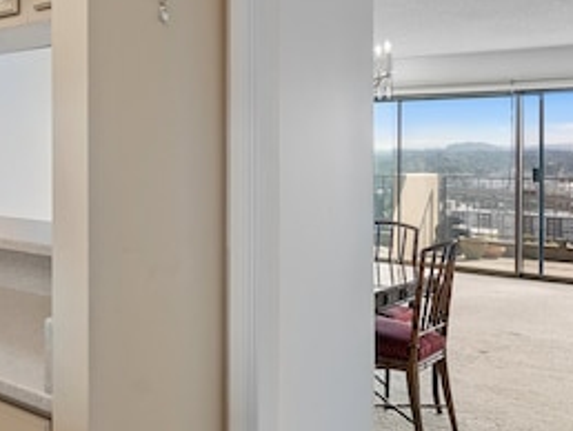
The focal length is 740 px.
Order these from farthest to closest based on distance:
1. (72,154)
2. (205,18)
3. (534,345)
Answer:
(534,345), (205,18), (72,154)

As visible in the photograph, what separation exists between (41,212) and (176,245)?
2164mm

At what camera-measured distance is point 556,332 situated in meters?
6.39

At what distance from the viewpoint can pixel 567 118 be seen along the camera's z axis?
333 inches

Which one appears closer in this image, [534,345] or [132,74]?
[132,74]

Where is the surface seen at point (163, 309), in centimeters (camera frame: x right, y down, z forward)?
(-26, 20, 153)

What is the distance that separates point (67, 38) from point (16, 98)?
90.0 inches

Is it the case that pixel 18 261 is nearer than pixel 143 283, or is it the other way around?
pixel 143 283

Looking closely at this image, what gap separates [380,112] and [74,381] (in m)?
8.33

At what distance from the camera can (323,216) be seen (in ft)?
6.85

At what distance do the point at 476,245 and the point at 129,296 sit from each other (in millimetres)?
8193

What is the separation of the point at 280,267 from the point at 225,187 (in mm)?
308

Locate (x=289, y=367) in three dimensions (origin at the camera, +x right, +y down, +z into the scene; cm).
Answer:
(0, 38, 196)

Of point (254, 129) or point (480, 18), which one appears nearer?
point (254, 129)

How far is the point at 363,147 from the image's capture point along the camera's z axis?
2287 millimetres

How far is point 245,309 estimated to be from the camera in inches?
66.8

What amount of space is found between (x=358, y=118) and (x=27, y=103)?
191 centimetres

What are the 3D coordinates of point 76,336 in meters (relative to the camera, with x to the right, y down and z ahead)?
(-0.40, 0.23, 1.36)

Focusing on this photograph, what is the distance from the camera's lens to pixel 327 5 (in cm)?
207

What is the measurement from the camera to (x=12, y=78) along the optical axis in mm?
3367

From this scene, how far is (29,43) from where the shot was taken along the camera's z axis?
223 centimetres

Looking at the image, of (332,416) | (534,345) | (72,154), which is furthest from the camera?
(534,345)

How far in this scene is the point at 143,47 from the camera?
1.43m
